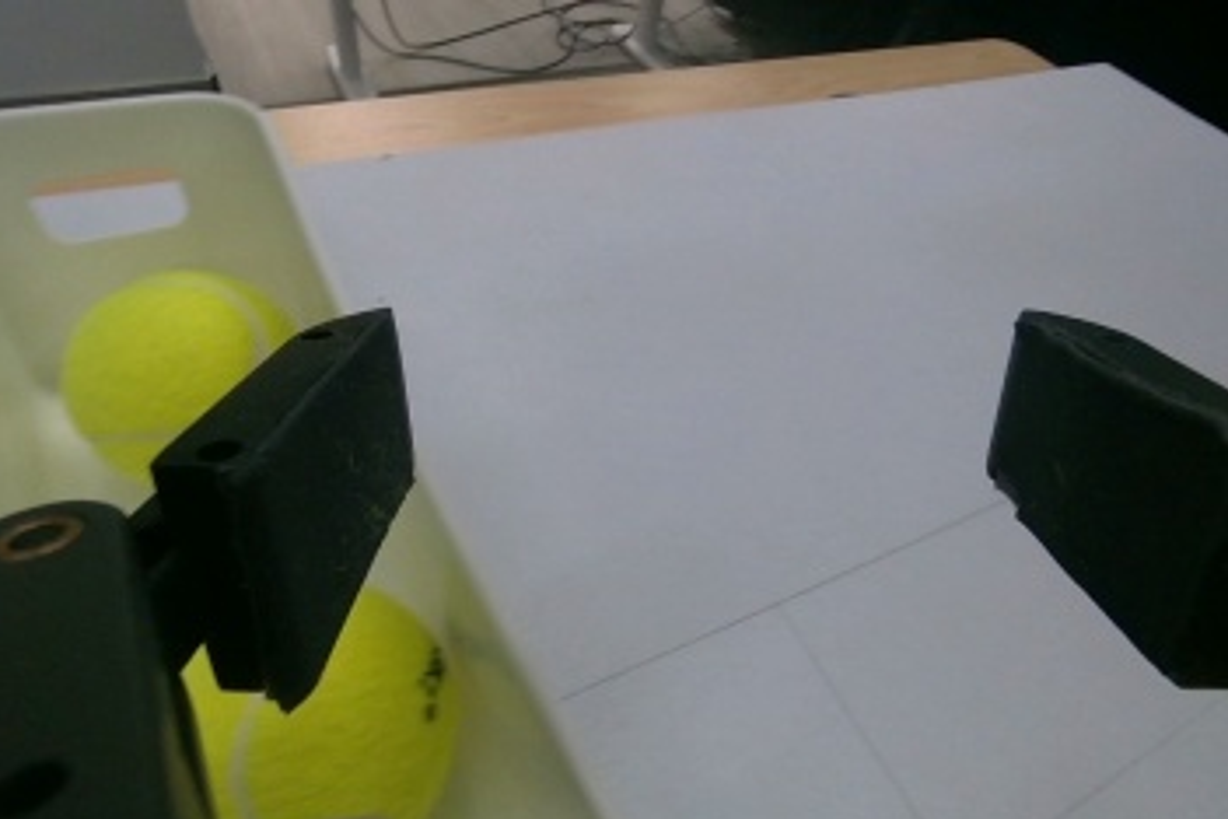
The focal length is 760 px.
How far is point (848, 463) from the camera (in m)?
0.300
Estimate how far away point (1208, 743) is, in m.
0.242
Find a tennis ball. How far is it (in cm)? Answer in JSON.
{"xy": [183, 330], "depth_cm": 21.0}
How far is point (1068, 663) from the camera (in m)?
0.254
